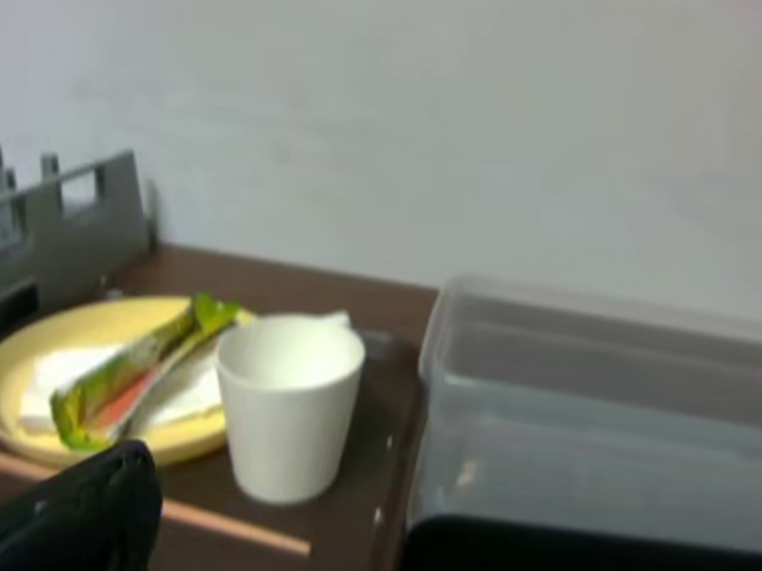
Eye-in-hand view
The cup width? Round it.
Around 7 cm
